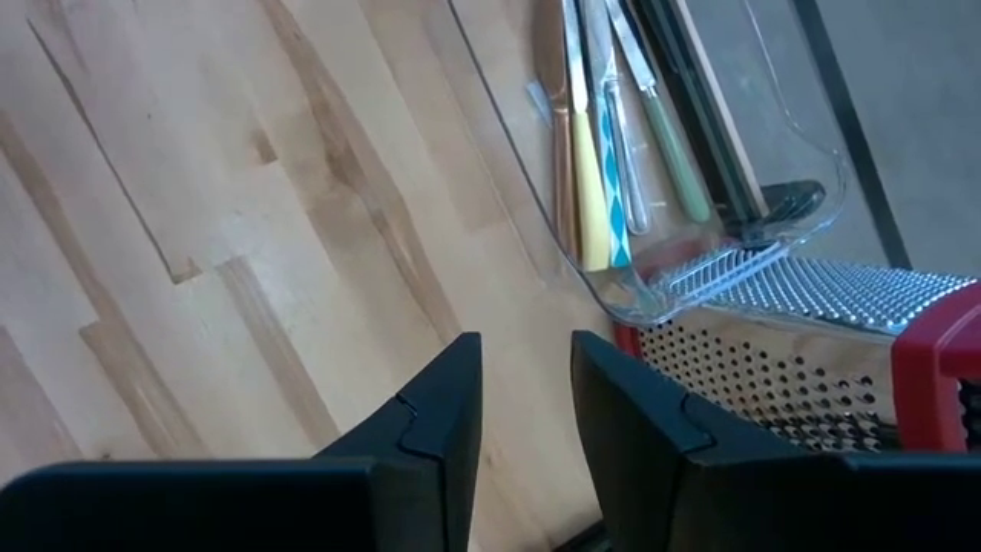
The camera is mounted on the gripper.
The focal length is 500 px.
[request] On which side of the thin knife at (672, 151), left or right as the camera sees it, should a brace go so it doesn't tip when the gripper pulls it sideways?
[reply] Left
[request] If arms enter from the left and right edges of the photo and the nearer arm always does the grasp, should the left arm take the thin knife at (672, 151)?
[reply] No
